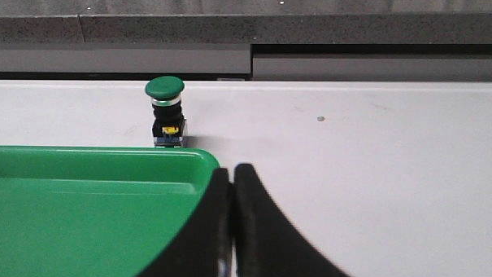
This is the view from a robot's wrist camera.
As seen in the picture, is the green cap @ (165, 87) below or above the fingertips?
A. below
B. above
B
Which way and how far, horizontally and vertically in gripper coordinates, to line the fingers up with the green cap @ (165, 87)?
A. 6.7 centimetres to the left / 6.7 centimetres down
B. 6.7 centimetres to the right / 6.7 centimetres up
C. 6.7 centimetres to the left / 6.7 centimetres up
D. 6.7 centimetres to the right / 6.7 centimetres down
A
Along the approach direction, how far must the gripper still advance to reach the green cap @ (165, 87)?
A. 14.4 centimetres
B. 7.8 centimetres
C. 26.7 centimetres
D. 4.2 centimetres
C
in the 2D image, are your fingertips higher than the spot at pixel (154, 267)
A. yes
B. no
A
